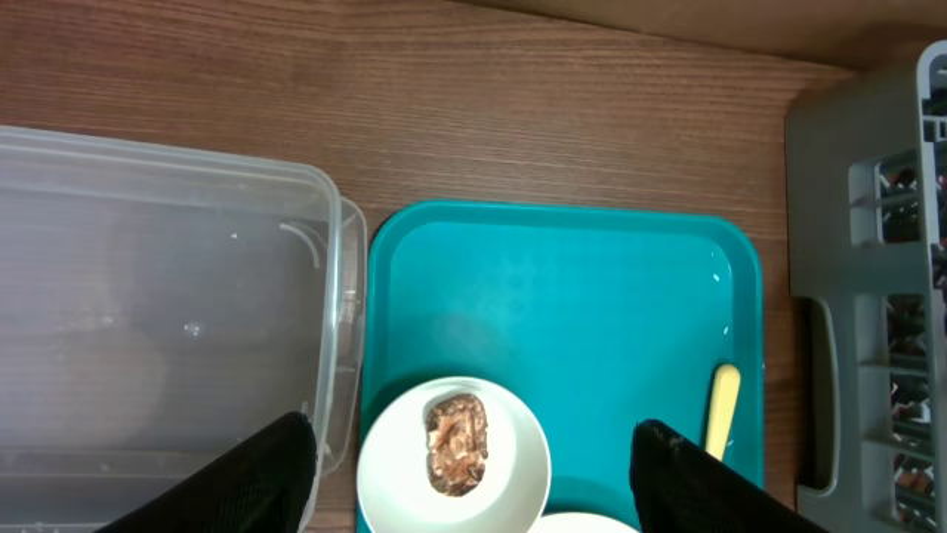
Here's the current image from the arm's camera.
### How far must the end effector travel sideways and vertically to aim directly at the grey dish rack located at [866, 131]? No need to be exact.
Right: 280 millimetres; up: 10 millimetres

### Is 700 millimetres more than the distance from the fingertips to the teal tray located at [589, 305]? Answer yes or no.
Yes

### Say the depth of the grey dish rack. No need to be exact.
Roughly 341 millimetres

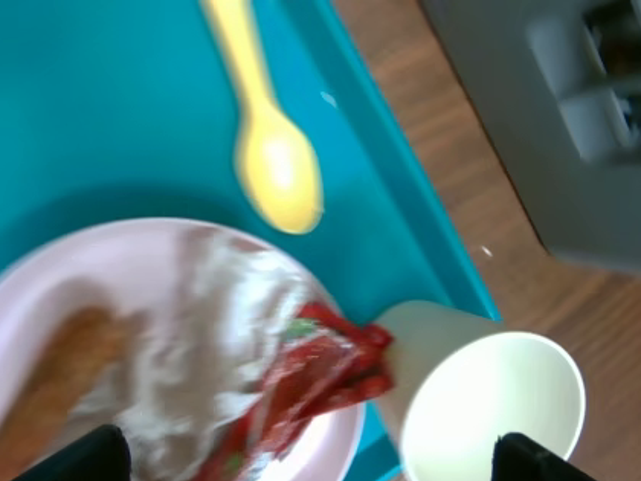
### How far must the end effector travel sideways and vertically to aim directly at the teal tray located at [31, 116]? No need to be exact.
Left: 117 millimetres; up: 42 millimetres

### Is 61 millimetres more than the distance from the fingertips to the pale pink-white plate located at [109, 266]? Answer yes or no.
No

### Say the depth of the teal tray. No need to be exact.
Roughly 205 millimetres

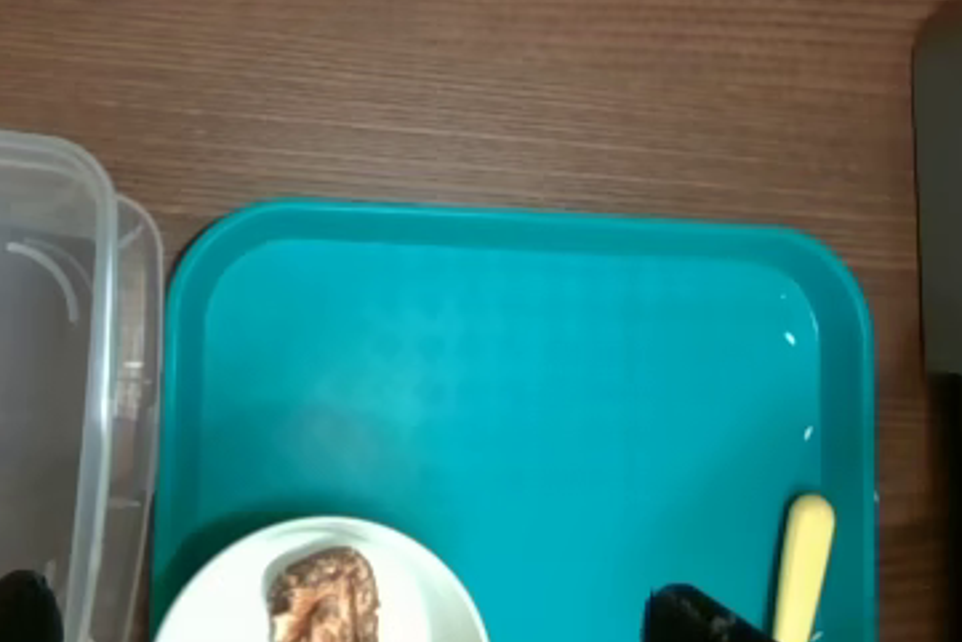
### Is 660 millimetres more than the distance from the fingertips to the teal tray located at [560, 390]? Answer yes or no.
Yes

